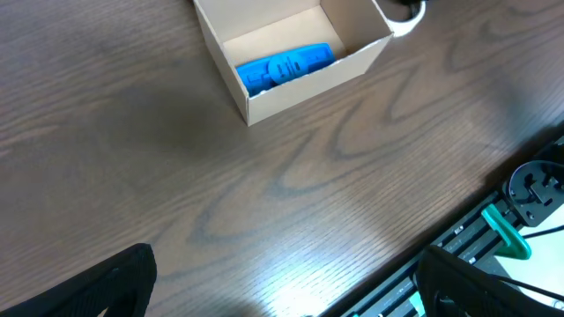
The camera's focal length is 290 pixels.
Teleop check — nudging the hand 0.3 metres forward, would it still be short of the box at [253, 29]? Answer in JSON.
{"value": true}

So is the box at [253, 29] left of the fingers, or right of them? Answer in JSON.
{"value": "left"}

vertical distance from gripper axis to the box at [253, 29] (end-effector frame)? Measure in m. Answer in JSON. Use signs: + is up.
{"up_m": 0.059}

